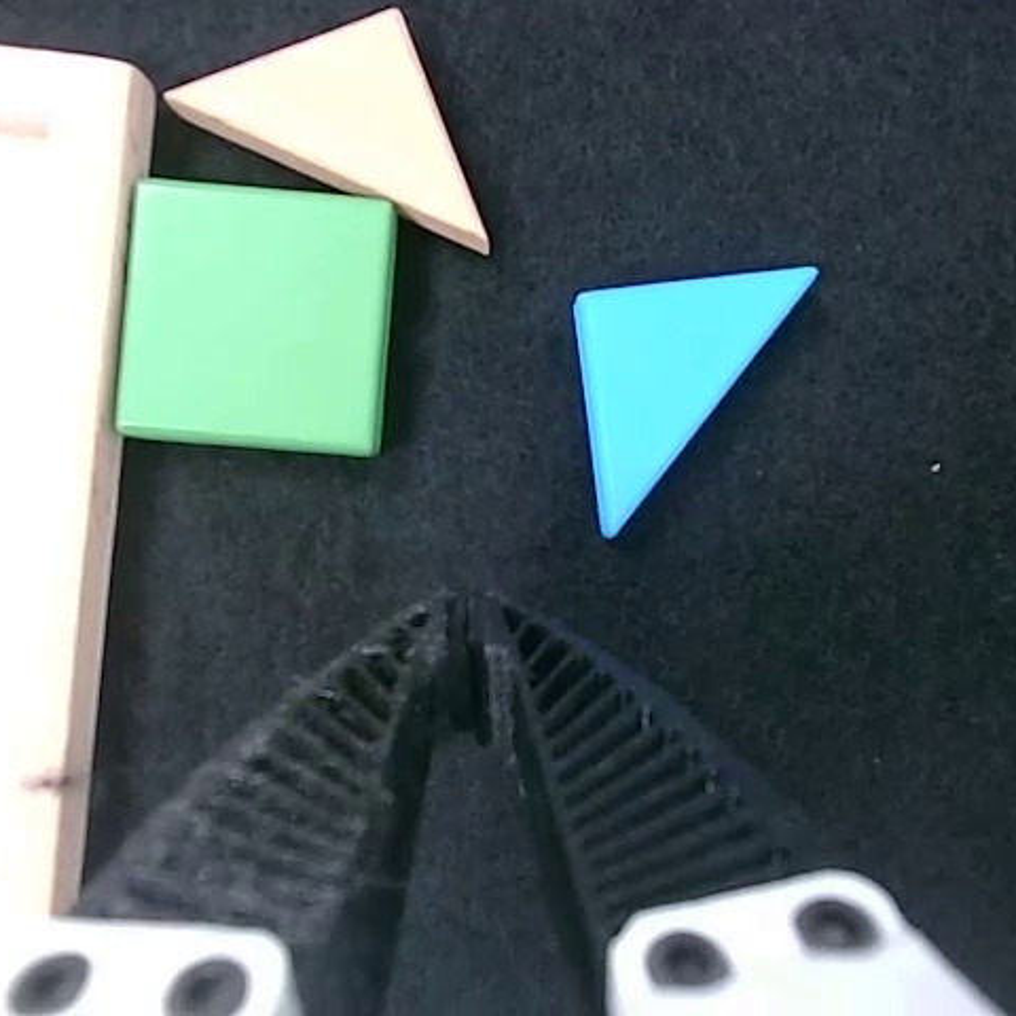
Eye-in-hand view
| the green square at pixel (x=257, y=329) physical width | 3.6 centimetres |
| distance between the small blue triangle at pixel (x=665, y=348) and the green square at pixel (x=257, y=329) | 5.7 centimetres |
